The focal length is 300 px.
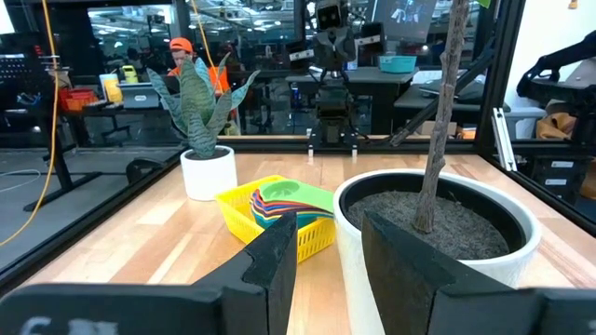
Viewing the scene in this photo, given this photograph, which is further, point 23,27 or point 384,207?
point 23,27

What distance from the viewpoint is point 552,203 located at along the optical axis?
19.04 inches

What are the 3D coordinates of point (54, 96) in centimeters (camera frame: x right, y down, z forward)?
(-175.7, -53.1, 212.7)

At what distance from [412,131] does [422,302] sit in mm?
713

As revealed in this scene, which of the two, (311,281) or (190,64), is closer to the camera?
(311,281)

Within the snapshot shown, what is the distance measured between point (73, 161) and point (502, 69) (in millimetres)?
3986

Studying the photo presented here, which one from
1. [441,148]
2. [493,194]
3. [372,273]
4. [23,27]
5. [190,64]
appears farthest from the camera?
[23,27]

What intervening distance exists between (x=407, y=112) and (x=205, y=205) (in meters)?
0.77

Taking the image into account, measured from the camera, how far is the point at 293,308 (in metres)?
0.30

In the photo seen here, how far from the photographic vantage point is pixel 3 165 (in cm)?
336.5

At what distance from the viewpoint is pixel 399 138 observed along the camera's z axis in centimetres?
72.9

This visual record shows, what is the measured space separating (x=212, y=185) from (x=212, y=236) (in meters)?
0.13

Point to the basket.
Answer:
(244, 199)

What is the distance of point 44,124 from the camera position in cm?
230.8

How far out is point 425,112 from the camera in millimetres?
710

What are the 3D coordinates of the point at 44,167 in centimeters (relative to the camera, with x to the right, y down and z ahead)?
(-279.5, -2.9, 324.9)

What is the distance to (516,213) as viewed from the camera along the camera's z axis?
0.657 feet

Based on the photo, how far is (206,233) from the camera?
0.44 m
